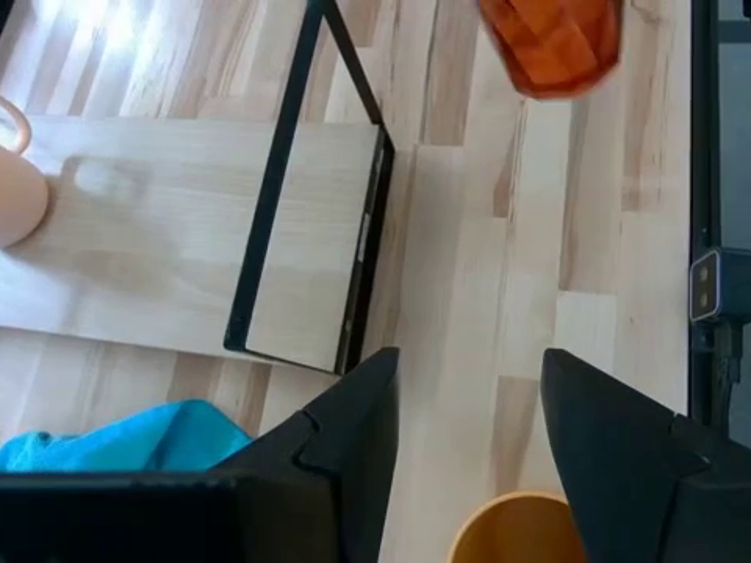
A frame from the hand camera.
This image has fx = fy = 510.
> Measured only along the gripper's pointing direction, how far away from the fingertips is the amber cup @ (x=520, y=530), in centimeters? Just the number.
15.6
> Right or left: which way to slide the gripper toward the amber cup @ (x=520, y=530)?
right
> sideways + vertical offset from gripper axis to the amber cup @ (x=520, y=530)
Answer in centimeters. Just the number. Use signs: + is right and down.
(4.5, 20.5)
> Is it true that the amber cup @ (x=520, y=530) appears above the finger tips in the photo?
no
